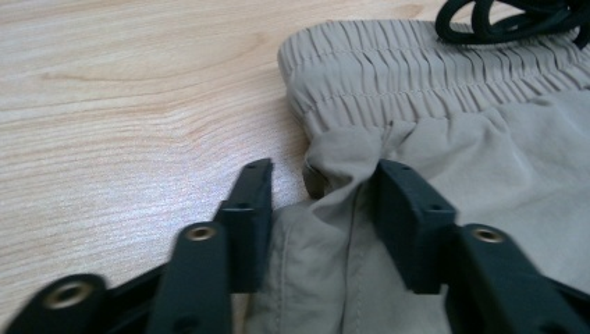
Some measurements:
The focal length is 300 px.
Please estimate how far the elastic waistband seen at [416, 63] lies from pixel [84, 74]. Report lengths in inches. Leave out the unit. 5.8
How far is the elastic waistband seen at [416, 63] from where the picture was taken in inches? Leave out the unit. 5.4
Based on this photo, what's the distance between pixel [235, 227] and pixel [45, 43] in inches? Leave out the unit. 5.5
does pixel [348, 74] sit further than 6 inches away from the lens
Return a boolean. False
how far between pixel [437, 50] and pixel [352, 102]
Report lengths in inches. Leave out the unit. 2.4
